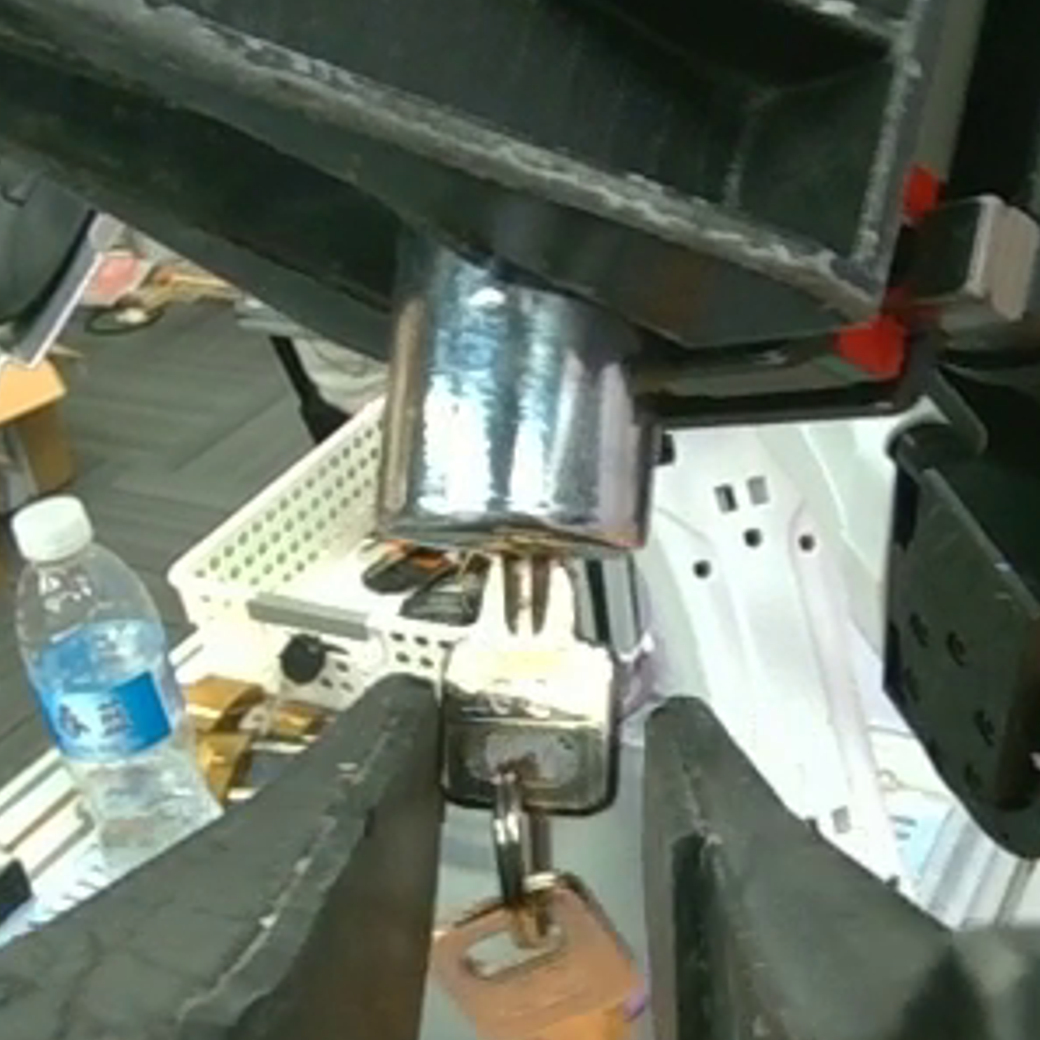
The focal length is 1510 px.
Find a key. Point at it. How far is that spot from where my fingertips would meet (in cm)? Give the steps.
Where the fingertips would meet: at (540, 712), depth ≈ 14.9 cm
Key: at (527, 681), depth ≈ 13.2 cm
Ahead = object depth − fingertip depth = 13.2 − 14.9 = -1.7 cm
Right of the fingertips ≈ -0.1 cm
Down from the fingertips ≈ -0.5 cm
Total distance = √(ahead² + right² + down²) = √((-1.7)² + (-0.1)² + (-0.5)²) = 1.8 cm
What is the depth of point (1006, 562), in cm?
22.6
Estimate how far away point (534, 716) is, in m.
0.131
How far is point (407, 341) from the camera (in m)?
0.127
